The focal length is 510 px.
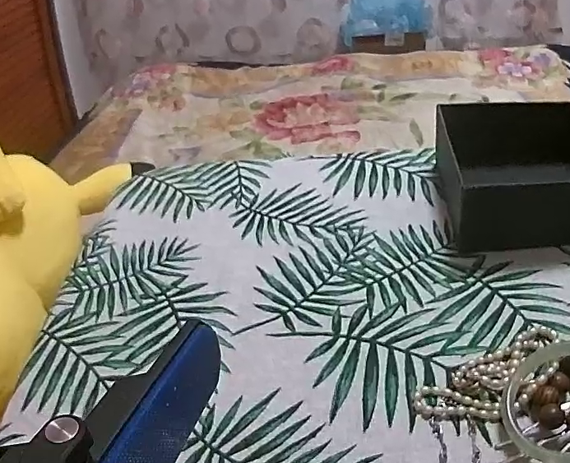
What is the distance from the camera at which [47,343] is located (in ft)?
1.042

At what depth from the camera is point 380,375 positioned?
268 mm

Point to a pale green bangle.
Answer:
[563,450]

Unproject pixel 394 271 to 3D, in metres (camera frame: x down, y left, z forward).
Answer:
(0.027, -0.072, 0.331)

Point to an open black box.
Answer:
[532, 174]

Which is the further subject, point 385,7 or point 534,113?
point 385,7

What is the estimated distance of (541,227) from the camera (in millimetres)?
309

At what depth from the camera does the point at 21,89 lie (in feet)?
3.627

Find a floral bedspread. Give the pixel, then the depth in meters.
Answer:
(343, 104), 1.251 meters

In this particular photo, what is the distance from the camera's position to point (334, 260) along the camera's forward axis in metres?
0.350

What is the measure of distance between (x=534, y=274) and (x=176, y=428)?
0.277 metres

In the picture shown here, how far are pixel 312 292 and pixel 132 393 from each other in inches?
9.46

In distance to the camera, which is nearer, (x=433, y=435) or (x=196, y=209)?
(x=433, y=435)

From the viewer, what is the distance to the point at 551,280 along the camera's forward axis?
0.976 ft

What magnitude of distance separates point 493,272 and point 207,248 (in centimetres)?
20.7

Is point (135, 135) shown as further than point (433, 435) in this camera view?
Yes

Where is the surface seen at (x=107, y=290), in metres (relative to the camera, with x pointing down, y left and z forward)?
(0.045, 0.133, 0.357)

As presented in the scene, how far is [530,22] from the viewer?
1.933 metres

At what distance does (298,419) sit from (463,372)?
3.60 inches

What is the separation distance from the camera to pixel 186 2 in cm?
204.4
